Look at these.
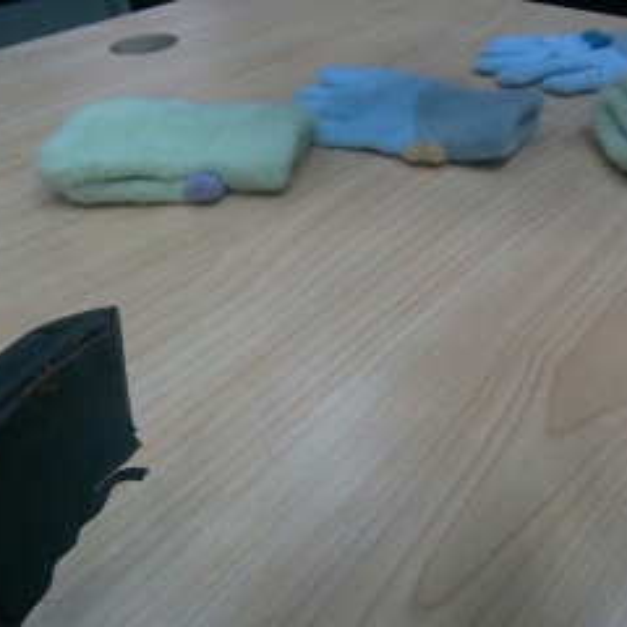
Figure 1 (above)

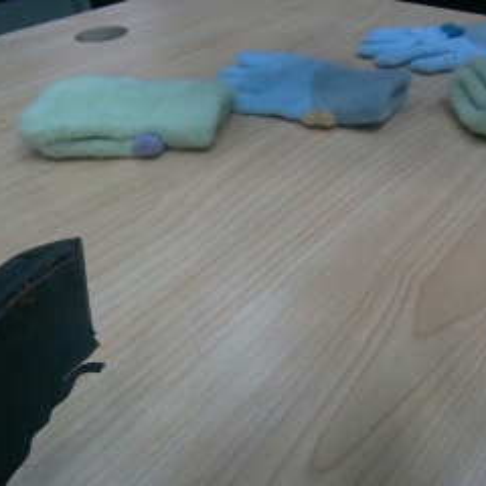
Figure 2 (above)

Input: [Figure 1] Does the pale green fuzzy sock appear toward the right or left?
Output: Left.
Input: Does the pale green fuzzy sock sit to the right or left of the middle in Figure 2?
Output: Left.
